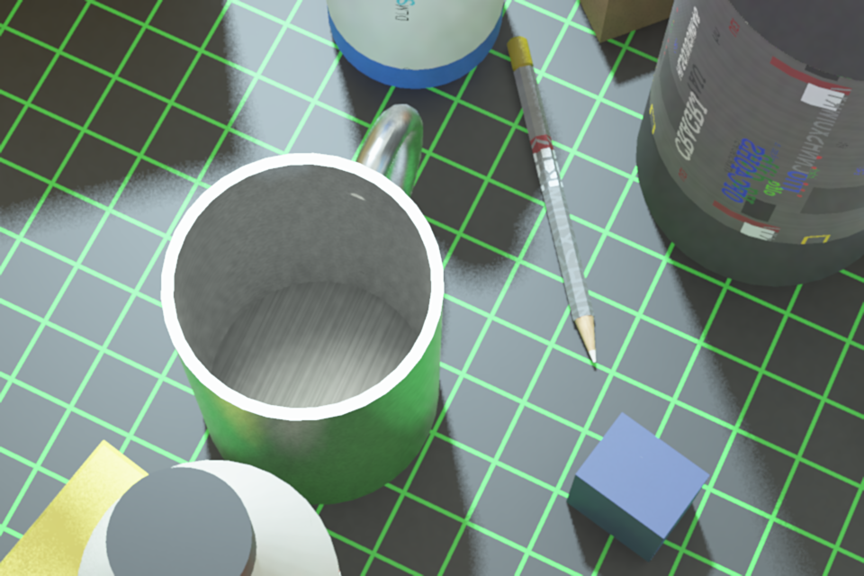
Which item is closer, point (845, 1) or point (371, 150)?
point (845, 1)

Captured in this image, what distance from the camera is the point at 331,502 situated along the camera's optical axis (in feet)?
1.944

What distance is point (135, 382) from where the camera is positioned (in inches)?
23.89

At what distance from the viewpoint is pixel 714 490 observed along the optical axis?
0.597 m

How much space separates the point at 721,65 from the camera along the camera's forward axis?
0.506 meters

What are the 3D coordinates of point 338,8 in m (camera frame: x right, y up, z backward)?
(-0.030, 0.090, -0.613)

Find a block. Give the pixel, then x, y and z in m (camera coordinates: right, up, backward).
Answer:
[635,487], at (0.060, -0.058, -0.560)

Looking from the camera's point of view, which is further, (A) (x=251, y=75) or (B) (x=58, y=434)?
(A) (x=251, y=75)

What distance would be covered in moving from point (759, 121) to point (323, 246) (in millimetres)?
143

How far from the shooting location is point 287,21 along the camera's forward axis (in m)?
0.648

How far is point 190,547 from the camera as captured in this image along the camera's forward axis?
39.2 cm

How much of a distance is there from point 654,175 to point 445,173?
7.1cm

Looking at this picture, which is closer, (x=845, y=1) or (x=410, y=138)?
(x=845, y=1)

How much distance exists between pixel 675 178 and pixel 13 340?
0.707 ft

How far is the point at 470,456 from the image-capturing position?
600mm

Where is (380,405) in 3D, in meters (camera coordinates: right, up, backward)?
(-0.014, -0.031, -0.509)

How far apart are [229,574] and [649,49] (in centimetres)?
31.3

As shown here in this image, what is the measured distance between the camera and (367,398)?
50.0 centimetres
